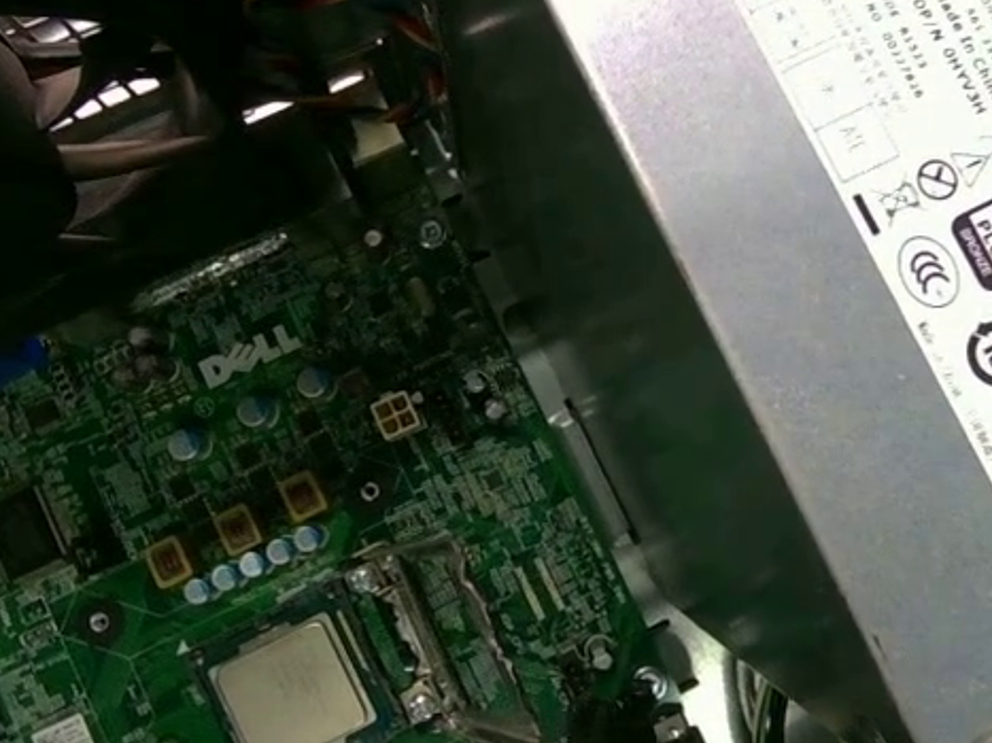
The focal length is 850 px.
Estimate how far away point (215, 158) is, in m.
0.151
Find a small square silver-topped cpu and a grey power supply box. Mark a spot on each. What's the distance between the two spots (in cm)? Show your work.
Small square silver-topped cpu: pixel (292, 693), depth: about 20.8 cm
Grey power supply box: pixel (848, 156), depth: about 8.9 cm
Difference in the image plane: about 13.9 cm
Depth difference = 20.8 - 8.9 = 11.9 cm
Straight-line distance = sqrt(difference in the image plane^2 + depth difference^2) = sqrt(13.9^2 + 11.9^2) = 18.3 cm
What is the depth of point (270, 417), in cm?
21.8
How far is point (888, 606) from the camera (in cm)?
8.4
